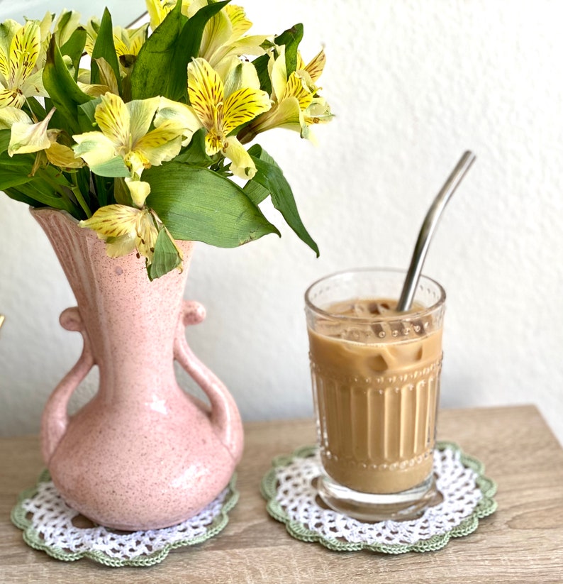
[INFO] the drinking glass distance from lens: 656 mm
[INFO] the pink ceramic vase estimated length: 185 mm
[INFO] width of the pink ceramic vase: 100 mm
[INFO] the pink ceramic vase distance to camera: 649 mm
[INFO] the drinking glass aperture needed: 74 mm
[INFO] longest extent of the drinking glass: 148 mm
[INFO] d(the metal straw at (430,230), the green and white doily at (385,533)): 180 mm
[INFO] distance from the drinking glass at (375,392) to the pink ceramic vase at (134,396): 138 mm
